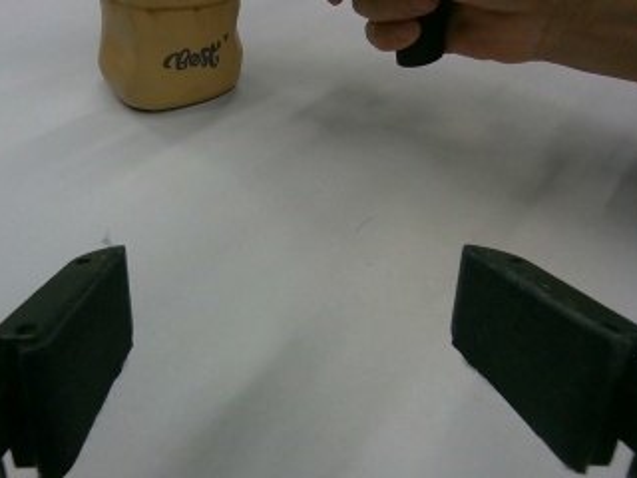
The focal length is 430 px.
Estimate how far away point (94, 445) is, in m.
0.136
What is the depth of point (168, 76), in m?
0.233
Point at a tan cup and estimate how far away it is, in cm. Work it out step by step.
Position in the image: (168, 52)
Edge pixels: (98, 55), (241, 55)
Size in pixels = 241 − 98 = 143 px
Physical size ≈ 8.1 cm
Distance from the camera = focal length × physical size ÷ size in pixels = 430 × 8.1 ÷ 143 = 24.4 cm
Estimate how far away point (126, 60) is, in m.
0.230
